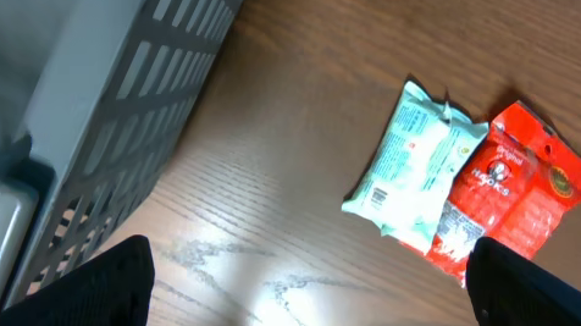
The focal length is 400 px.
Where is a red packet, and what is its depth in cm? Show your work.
Pixel: (525, 180)
Edge pixels: (441, 266), (559, 138)
Span in pixels = √((559 - 441)² + (266 - 138)²) = 174 px
Real span ≈ 15.8 cm
Depth = focal length · real span / span in pixels = 400 · 15.8 / 174 = 36.3 cm
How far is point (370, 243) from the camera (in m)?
0.382
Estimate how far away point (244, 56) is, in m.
0.371
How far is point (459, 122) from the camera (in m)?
0.349
